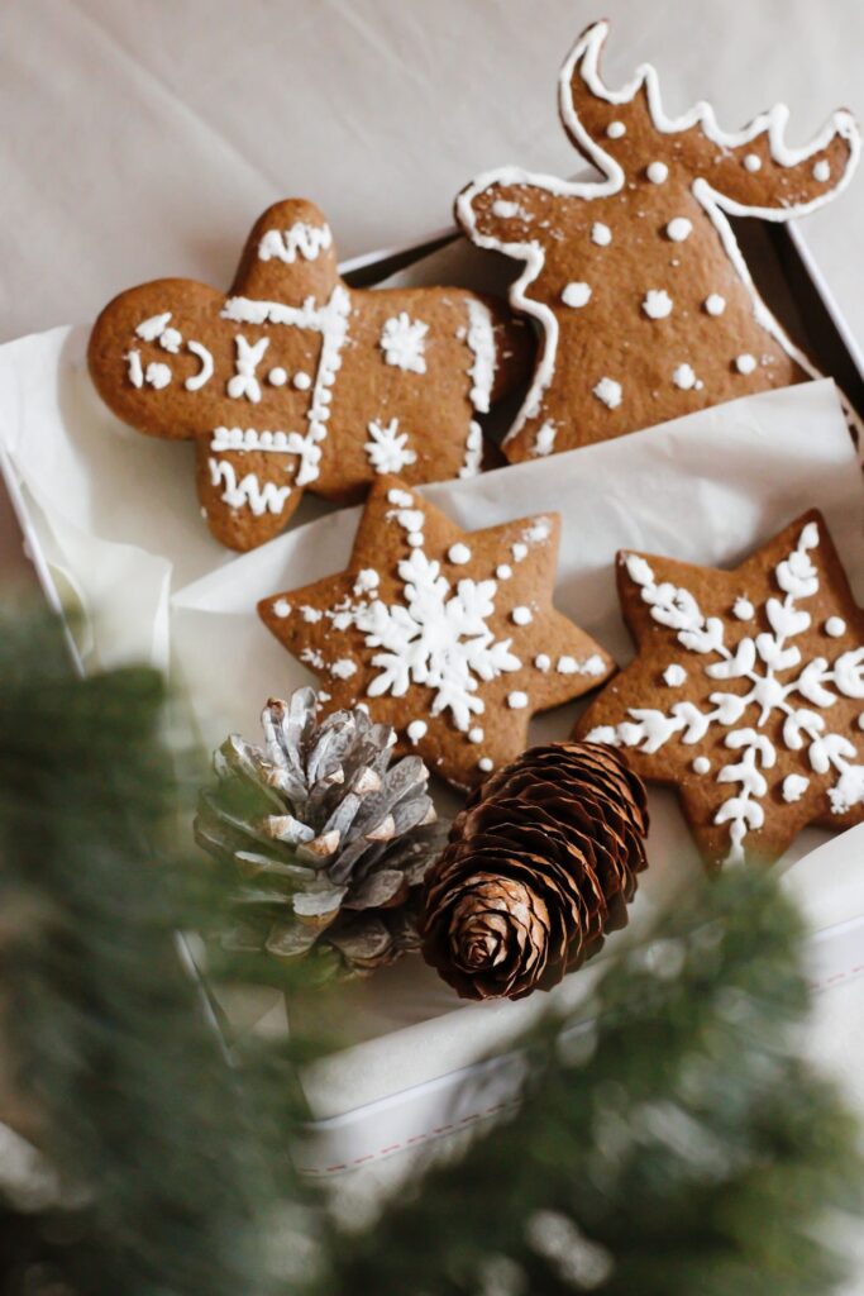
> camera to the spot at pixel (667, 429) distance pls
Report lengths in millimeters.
431
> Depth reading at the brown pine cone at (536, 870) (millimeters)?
363
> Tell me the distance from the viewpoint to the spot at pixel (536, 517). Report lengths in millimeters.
426
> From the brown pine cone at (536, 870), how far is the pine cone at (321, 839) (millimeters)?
42
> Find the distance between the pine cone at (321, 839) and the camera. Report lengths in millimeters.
365
